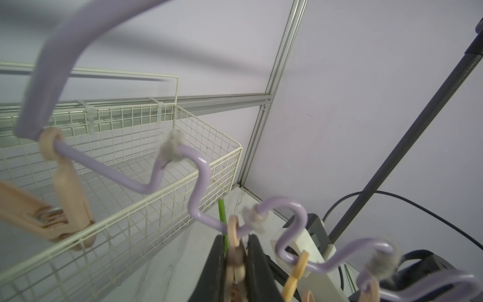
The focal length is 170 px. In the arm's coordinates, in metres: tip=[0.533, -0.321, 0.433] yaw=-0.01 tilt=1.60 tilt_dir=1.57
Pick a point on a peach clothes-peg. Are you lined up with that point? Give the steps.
Peach clothes-peg: pixel (235, 258)
Spot straight below the gripper: (237, 244)
Error right in the picture ≈ -0.005 m
Error up in the picture ≈ -0.016 m
Picture right, in the arm's axes = (cos(yaw), sin(yaw)) = (cos(-0.01), sin(-0.01)) = (1.000, -0.010)
Picture up, in the arm's axes = (-sin(yaw), cos(yaw)) = (0.010, 1.000)
Move = error right · picture right + error up · picture up = -0.005 · (1.000, -0.010) + (-0.016) · (0.010, 1.000) = (-0.005, -0.016) m
Goal = tip + move = (0.533, -0.321) + (-0.005, -0.016) = (0.528, -0.337) m
Length of the move = √((-0.005)² + (-0.016)²) = 0.017 m
Lined up (within 0.02 m)? 0.017 < 0.02, so yes
